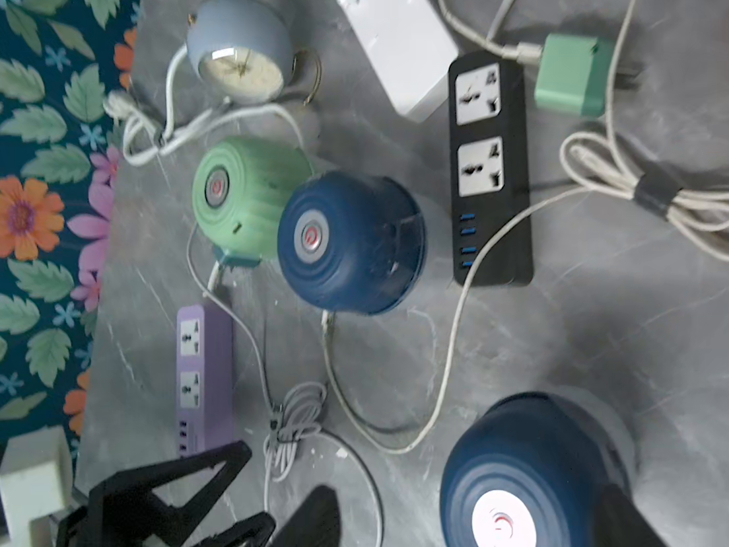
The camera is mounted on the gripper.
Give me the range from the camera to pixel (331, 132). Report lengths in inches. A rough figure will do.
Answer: ~17 inches
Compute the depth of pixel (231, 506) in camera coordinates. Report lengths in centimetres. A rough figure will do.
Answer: ~51 centimetres
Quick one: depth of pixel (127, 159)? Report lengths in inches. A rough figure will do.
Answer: ~26 inches
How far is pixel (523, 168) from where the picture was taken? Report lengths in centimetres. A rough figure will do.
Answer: ~30 centimetres
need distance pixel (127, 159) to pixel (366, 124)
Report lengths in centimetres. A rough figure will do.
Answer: ~41 centimetres
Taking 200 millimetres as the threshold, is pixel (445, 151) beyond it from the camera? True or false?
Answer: True
